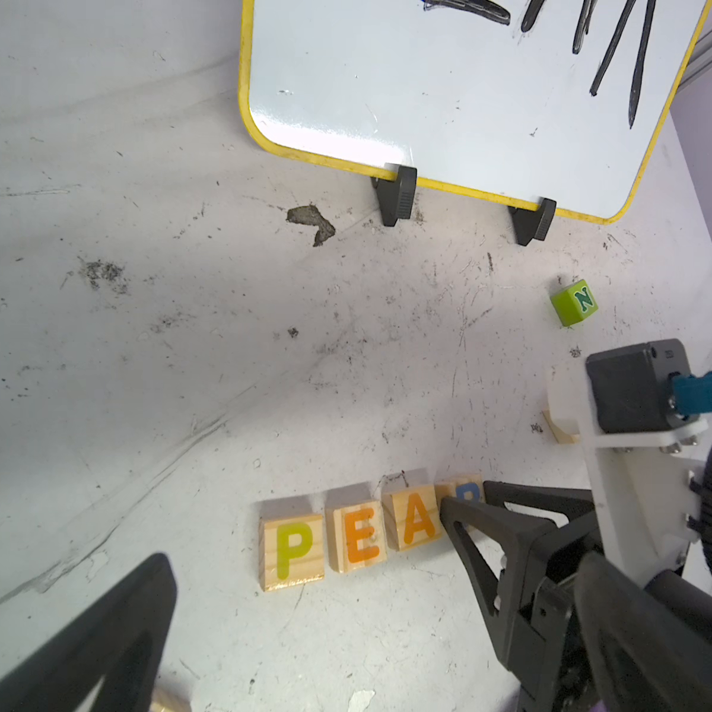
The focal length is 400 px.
[request] Say how far the tool tip is from the whiteboard at (380, 82). (in meters)
[reply] approximately 0.256 metres
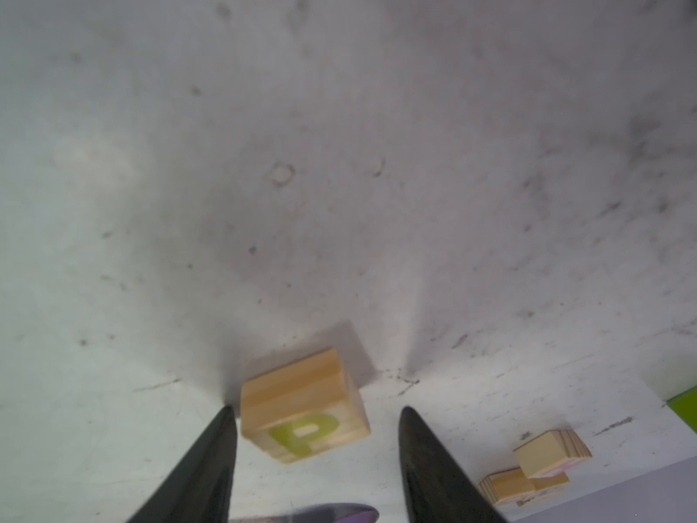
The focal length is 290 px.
[request] Say how far the tool tip is from the block at (302, 411). (in meters)
[reply] approximately 0.024 metres
